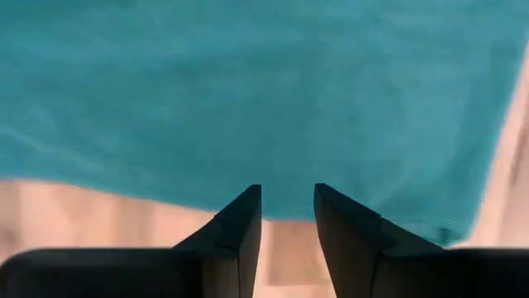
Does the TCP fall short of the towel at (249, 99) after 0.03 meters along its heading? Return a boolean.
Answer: True
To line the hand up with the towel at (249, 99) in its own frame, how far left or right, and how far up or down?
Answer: Left: 0.021 meters, then up: 0.029 meters
